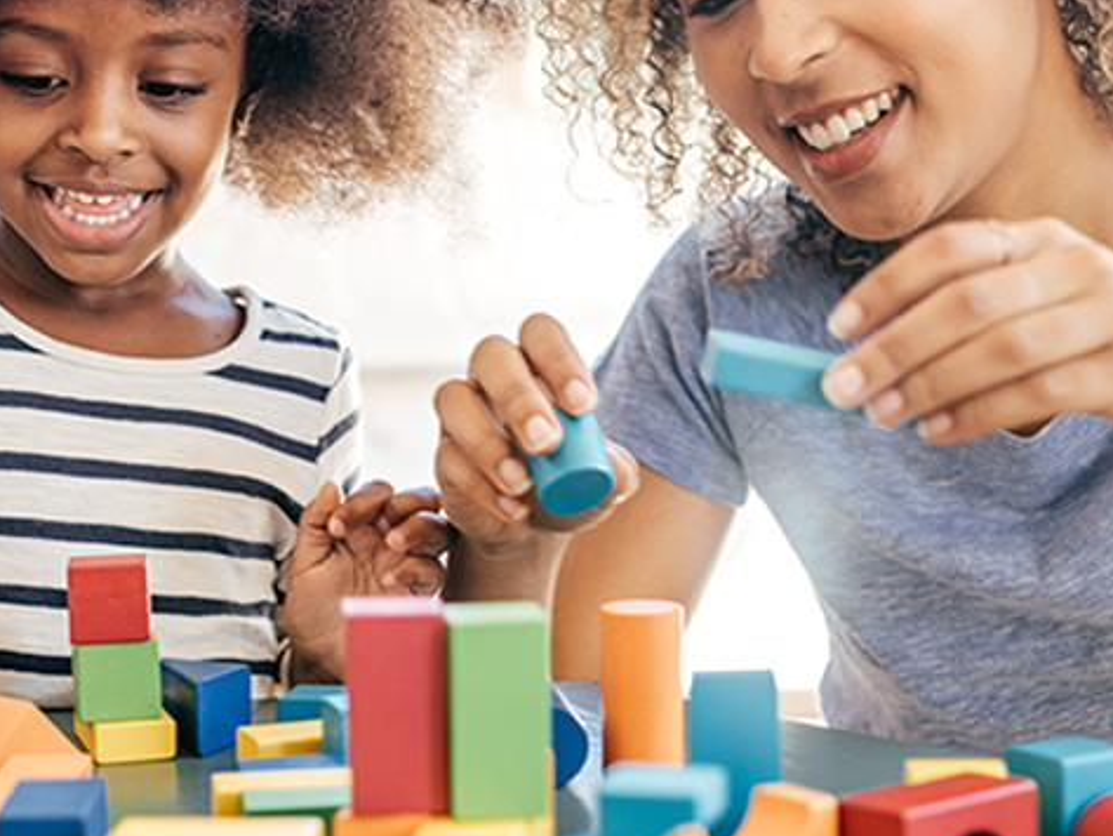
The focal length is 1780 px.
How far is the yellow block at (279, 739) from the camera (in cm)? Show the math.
Opposite edges: (235, 743), (322, 735)
Physical span ~ 4.1 cm
Span in pixels = sqrt((322 - 235)**2 + (743 - 735)**2) = 87 px
Depth = focal length * physical span / span in pixels = 1780 * 4.1 / 87 = 83.9 cm
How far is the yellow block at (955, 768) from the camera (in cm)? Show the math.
Opposite edges: (903, 771), (1008, 769)
Physical span ~ 4.4 cm
Span in pixels = sqrt((1008 - 903)**2 + (771 - 769)**2) = 105 px
Depth = focal length * physical span / span in pixels = 1780 * 4.4 / 105 = 74.6 cm
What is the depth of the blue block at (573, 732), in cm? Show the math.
Opposite edges: (556, 686), (556, 789)
Physical span ~ 4.7 cm
Span in pixels = 789 - 686 = 103 px
Depth = focal length * physical span / span in pixels = 1780 * 4.7 / 103 = 81.2 cm
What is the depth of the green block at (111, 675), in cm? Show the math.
Opposite edges: (73, 680), (160, 680)
Physical span ~ 4.4 cm
Span in pixels = 160 - 73 = 87 px
Depth = focal length * physical span / span in pixels = 1780 * 4.4 / 87 = 90.0 cm
